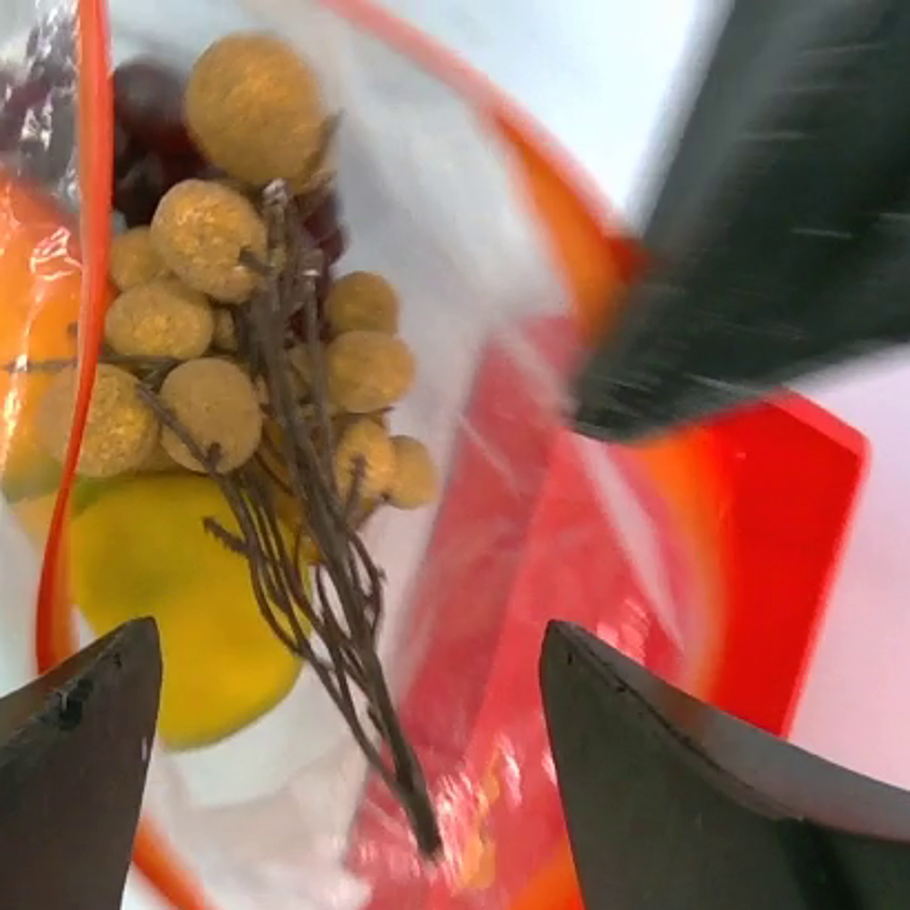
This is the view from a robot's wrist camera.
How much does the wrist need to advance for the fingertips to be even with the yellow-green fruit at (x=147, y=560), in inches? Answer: 1.9
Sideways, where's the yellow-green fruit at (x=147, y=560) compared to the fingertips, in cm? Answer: left 4.9
